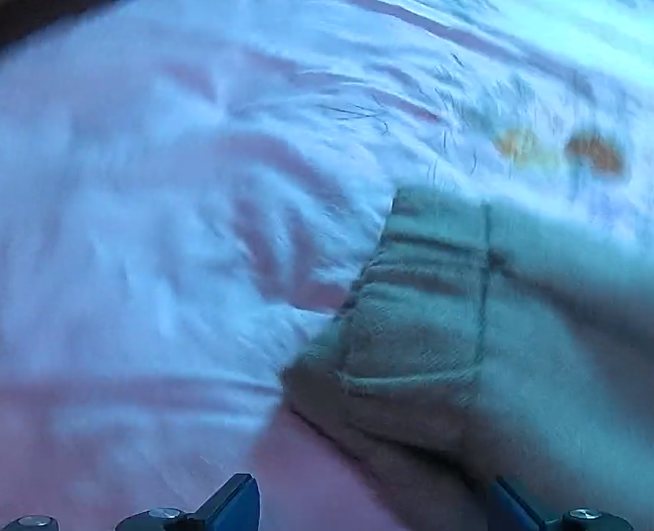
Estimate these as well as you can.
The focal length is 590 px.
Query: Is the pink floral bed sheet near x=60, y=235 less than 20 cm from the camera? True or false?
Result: False
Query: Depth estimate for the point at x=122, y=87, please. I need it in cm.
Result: 36.1 cm
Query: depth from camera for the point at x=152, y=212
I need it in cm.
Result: 28.4 cm
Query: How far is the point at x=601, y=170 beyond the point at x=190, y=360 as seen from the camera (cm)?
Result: 20.0 cm
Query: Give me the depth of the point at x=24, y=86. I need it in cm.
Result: 34.6 cm
